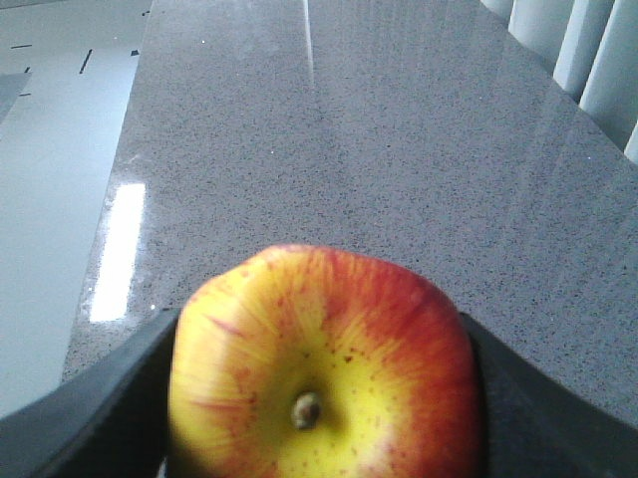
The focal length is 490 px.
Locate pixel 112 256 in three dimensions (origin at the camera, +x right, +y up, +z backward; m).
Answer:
(-0.233, -0.037, -0.559)

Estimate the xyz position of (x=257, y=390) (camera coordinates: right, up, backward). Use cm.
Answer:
(-1.1, -3.0, -8.8)

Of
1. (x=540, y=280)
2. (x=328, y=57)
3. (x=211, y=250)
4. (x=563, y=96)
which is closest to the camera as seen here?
(x=540, y=280)

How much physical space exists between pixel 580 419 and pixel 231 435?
0.185ft

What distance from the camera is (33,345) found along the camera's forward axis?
147.8 centimetres

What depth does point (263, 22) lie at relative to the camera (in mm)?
979

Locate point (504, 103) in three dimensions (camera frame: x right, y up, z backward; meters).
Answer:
(0.275, 0.179, -0.727)

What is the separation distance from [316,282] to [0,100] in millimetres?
3006

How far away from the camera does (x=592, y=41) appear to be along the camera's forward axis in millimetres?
671

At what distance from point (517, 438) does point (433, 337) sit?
0.022 m

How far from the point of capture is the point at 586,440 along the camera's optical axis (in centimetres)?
6.8

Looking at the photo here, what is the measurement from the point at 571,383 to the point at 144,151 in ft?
1.933

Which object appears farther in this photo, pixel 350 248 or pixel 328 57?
pixel 328 57

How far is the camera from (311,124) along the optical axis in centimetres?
71.9

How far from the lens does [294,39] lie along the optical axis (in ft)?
3.012

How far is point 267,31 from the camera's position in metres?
0.949

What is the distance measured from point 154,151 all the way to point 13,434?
66.9 centimetres

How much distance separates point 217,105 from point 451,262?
45.2 centimetres

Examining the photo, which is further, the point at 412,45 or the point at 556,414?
the point at 412,45

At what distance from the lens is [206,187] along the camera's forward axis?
63.4cm

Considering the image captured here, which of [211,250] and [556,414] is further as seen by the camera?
[211,250]

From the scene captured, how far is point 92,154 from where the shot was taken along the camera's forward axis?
214.2 cm

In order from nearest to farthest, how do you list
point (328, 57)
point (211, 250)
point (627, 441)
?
point (627, 441)
point (211, 250)
point (328, 57)
